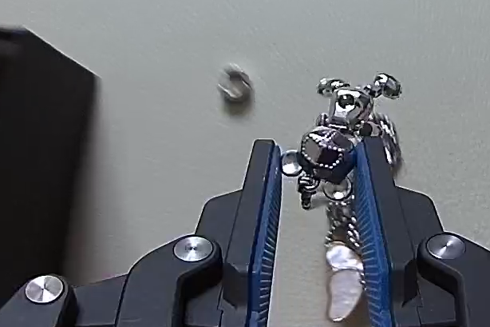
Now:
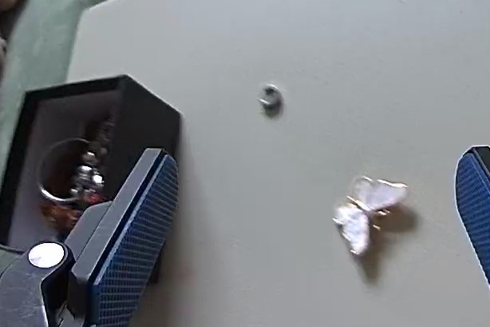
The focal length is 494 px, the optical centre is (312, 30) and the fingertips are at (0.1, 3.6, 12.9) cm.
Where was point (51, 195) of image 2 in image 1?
out of view
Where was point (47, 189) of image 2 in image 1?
out of view
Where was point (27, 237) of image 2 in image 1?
out of view
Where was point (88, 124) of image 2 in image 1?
out of view
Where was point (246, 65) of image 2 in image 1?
[206, 24]
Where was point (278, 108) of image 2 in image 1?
[246, 104]
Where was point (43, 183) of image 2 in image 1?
out of view
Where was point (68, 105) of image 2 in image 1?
out of view
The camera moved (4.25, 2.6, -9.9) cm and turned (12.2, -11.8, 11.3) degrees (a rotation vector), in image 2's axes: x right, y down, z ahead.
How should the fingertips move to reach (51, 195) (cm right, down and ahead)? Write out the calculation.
In image 1: out of view, so can't triangulate
Depth by eye ≈ 28.1 cm
Right of the camera ≈ -17.3 cm
Down from the camera ≈ 10.9 cm
From the fingertips = (right, down, depth) − fingertips = (-17.3, 10.9, 28.1) − (0.1, 3.6, 12.9) = (-17.4, 7.3, 15.2) cm
Between the fingers? no
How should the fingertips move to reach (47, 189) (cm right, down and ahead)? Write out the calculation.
In image 1: out of view, so can't triangulate
Depth by eye ≈ 29.0 cm
Right of the camera ≈ -18.2 cm
Down from the camera ≈ 10.9 cm
From the fingertips = (right, down, depth) − fingertips = (-18.2, 10.9, 29.0) − (0.1, 3.6, 12.9) = (-18.3, 7.3, 16.1) cm
Between the fingers? no
